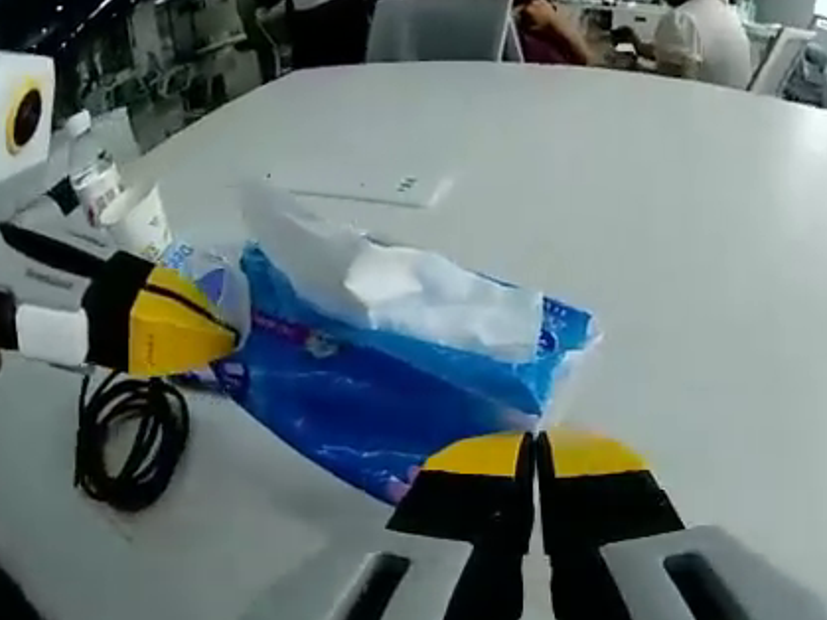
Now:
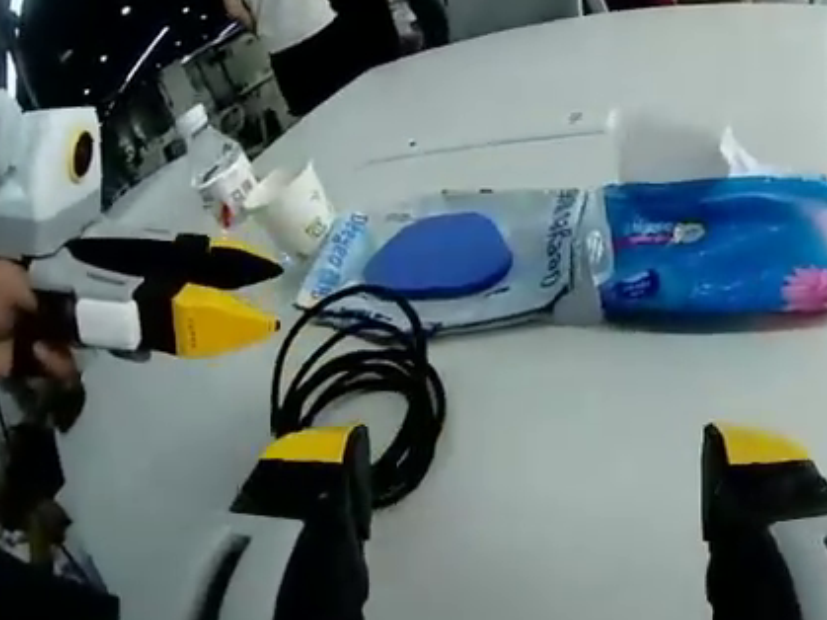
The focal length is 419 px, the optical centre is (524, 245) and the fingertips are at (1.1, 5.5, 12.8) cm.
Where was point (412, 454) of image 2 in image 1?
[153, 475]
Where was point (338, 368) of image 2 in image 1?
[124, 389]
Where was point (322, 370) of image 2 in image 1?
[115, 388]
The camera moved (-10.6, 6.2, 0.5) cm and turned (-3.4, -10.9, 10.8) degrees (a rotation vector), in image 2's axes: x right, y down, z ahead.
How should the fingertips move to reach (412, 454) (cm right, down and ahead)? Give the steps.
Same point in image 1: (153, 475)
Lens distortion: too large to triangulate
Depth by eye ~ 18.4 cm
Right of the camera ~ -5.6 cm
Down from the camera ~ 10.4 cm
Offset = (right, down, depth) - fingertips = (-5.6, 10.4, 18.4) - (1.1, 5.5, 12.8) = (-6.7, 4.9, 5.6) cm
Between the fingers? no
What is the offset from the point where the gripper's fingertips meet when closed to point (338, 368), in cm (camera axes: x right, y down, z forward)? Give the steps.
Same point in image 1: (124, 389)
Lens distortion: too large to triangulate
Depth by eye ~ 23.3 cm
Right of the camera ~ -11.5 cm
Down from the camera ~ 7.6 cm
Offset = (right, down, depth) - fingertips = (-11.5, 7.6, 23.3) - (1.1, 5.5, 12.8) = (-12.6, 2.1, 10.5) cm
Between the fingers? no
